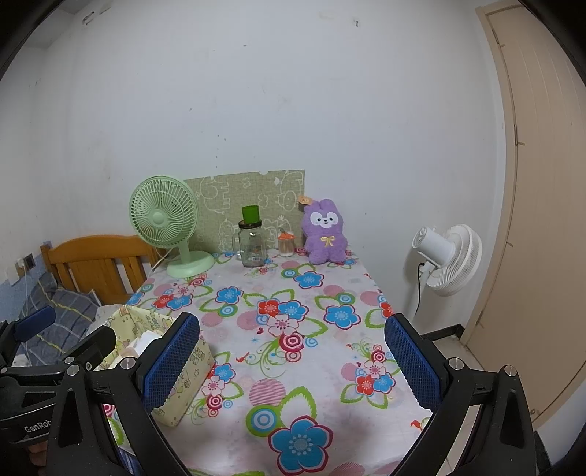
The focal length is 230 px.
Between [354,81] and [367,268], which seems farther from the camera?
[367,268]

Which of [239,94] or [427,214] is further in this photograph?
[427,214]

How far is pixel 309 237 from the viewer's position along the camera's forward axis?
72.6 cm

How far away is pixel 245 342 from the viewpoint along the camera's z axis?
414mm

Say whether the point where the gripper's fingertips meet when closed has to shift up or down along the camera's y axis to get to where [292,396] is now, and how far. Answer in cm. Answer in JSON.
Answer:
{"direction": "down", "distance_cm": 19.1}

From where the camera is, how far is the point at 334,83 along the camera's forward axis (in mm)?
621

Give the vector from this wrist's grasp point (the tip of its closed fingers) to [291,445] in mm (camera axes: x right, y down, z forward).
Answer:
(0, 226, 92)

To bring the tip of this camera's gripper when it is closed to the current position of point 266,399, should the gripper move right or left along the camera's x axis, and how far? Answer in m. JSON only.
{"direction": "left", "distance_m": 0.039}

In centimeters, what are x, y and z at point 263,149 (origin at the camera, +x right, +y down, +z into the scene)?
(-9.2, -34.6, 70.9)

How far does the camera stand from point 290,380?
331 mm

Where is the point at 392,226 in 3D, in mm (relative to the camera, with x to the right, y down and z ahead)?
(409, -100, 844)

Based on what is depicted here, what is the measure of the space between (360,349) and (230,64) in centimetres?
92.2

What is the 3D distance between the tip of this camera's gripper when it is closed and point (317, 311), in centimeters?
38.9

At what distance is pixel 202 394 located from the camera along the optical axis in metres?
0.29

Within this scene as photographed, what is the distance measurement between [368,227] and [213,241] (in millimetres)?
599

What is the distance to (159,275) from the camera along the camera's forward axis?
2.237ft

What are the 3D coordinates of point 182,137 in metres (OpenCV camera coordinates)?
(-0.387, -0.405, 0.662)

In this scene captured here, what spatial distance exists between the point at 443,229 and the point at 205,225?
40.27 inches

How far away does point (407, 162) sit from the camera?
29.27 inches

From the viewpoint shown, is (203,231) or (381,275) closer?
(203,231)

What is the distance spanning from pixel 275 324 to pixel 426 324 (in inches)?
42.22

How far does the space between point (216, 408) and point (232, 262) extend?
1.725 feet

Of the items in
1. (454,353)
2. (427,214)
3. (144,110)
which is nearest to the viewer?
(144,110)

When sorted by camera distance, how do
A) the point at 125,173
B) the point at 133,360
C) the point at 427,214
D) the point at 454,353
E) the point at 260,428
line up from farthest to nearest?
the point at 454,353 → the point at 427,214 → the point at 125,173 → the point at 260,428 → the point at 133,360

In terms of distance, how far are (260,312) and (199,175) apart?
0.53 m

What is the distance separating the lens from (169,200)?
53.4 centimetres

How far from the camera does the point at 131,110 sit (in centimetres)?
58.0
